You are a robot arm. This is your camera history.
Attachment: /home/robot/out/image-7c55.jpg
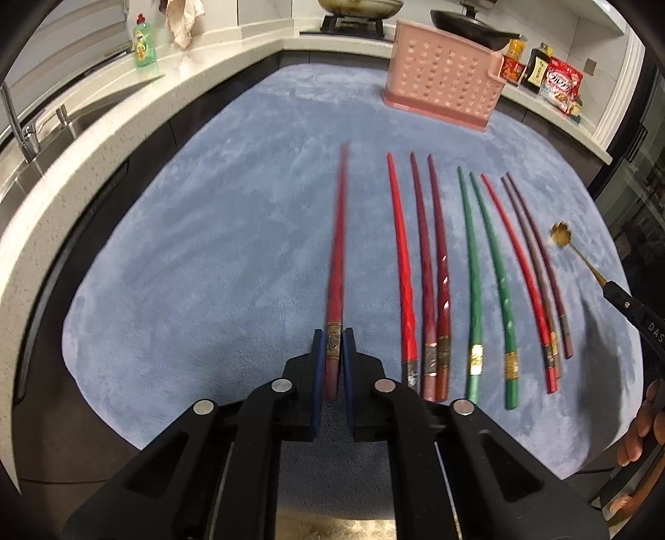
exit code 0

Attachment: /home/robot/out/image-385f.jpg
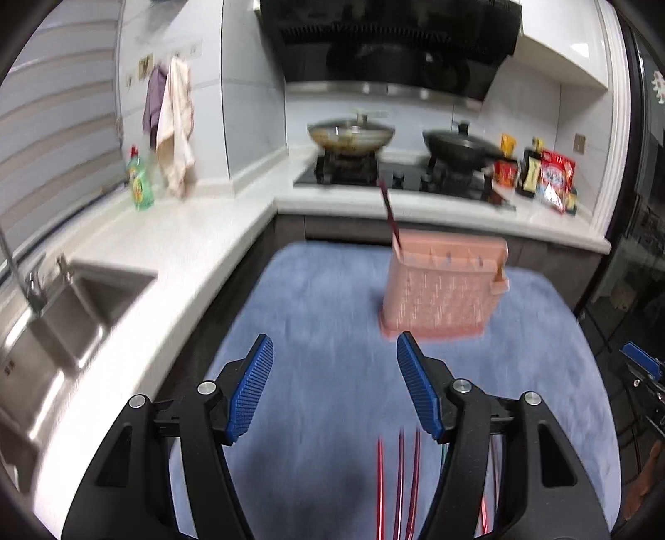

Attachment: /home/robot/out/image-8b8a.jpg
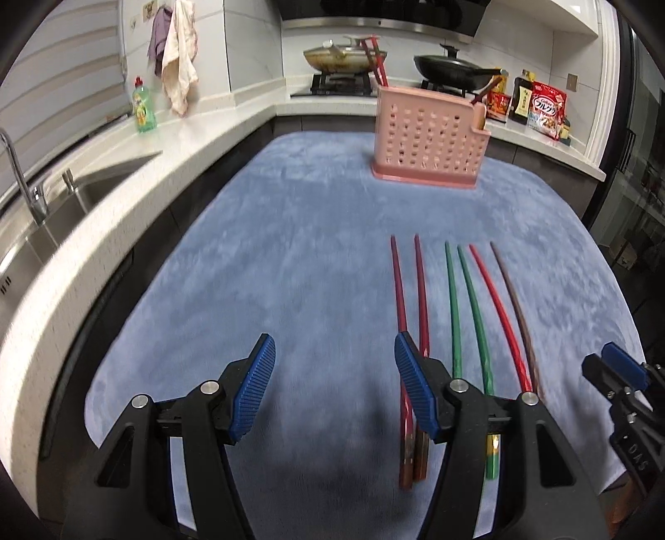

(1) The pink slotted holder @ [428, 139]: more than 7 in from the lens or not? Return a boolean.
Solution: true
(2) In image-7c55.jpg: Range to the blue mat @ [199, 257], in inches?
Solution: 6.4 in
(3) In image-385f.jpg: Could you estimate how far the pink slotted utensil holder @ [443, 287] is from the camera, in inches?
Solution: 12.0 in
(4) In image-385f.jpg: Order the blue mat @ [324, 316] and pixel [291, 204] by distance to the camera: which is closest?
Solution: the blue mat @ [324, 316]
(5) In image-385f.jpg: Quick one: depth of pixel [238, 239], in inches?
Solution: 19.4 in
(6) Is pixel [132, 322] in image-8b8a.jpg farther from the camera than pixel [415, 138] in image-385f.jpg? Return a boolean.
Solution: false
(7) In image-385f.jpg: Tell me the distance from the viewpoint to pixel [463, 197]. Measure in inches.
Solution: 28.7 in
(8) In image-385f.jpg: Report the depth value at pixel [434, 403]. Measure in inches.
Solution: 2.7 in
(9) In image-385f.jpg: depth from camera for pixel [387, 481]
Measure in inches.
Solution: 7.9 in
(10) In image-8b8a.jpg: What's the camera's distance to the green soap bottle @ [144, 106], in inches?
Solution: 22.3 in
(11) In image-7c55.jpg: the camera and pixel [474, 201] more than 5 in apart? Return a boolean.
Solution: true
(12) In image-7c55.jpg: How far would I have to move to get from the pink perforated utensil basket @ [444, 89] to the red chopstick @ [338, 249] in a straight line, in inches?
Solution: 12.6 in
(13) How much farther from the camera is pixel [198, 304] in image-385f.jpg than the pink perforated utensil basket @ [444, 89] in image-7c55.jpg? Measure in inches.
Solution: 3.1 in
